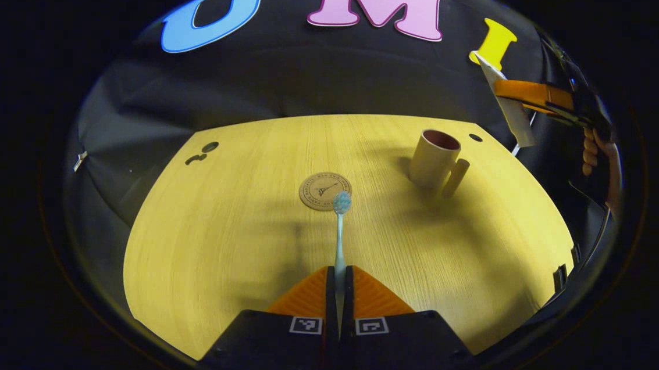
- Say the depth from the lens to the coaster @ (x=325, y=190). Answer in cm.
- 31.2 centimeters
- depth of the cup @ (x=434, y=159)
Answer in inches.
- 10.4 inches
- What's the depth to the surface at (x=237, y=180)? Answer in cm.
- 33.5 centimeters
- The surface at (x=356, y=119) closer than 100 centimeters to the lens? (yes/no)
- yes
